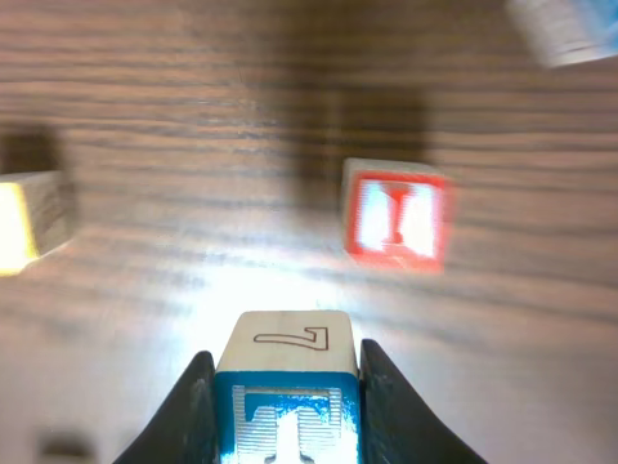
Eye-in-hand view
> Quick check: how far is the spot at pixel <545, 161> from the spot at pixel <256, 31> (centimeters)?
Roughly 11.2 cm
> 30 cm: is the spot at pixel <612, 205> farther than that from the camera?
No
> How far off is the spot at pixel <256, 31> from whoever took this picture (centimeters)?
Roughly 14.4 cm
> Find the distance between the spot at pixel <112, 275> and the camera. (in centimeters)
Roughly 17.0 cm
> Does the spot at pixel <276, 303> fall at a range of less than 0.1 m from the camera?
No
